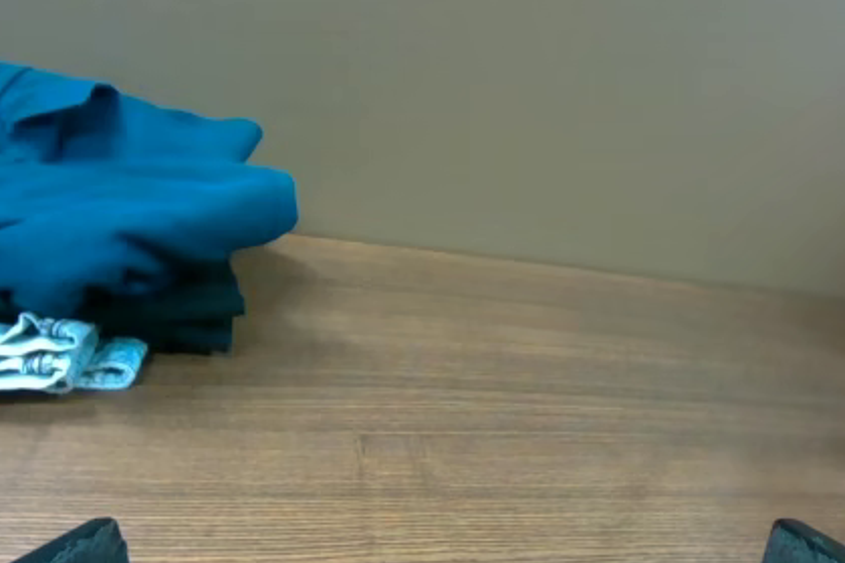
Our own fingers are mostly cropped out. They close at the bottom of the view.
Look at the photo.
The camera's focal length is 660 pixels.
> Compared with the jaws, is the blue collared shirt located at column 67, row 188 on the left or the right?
Left.
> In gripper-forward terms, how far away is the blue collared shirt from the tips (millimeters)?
About 280mm.
